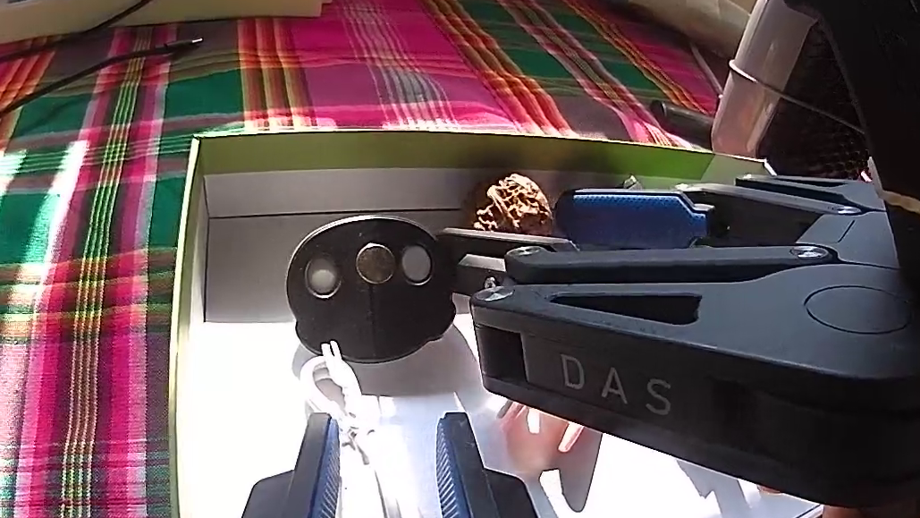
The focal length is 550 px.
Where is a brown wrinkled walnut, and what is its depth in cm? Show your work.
Pixel: (508, 205)
Opposite edges: (470, 199), (550, 206)
Size in pixels = sqrt((550 - 470)^2 + (206 - 199)^2) = 80 px
Real size ≈ 2.7 cm
Distance from the camera = focal length * real size / size in pixels = 550 * 2.7 / 80 = 18.6 cm
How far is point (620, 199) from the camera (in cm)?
16.5
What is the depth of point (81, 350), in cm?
14.6
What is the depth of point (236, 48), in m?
0.26
